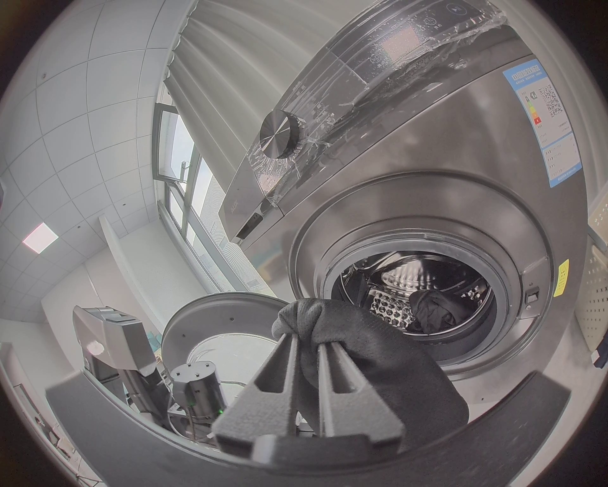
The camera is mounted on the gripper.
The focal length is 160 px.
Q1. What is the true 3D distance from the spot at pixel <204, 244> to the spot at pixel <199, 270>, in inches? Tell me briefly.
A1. I get 37.3 inches.

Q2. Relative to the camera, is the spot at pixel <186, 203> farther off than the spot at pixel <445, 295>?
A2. Yes

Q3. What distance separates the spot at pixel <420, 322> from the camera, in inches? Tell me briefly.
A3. It's roughly 12.4 inches from the lens.

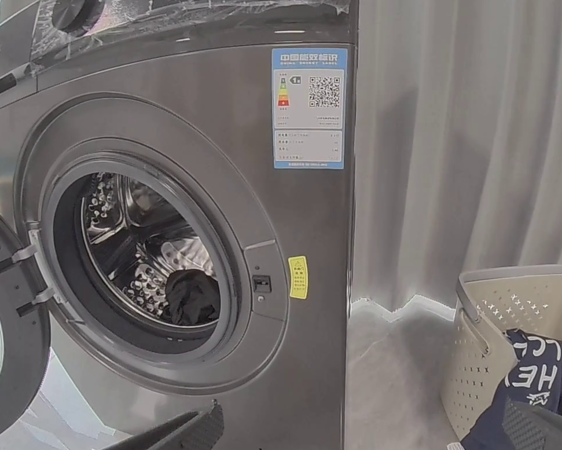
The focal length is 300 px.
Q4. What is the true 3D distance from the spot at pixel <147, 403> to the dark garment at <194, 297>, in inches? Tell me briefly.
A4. I get 9.3 inches.

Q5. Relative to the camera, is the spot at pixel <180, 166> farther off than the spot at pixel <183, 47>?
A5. Yes

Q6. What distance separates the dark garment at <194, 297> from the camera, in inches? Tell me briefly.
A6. It's roughly 21.9 inches from the lens.

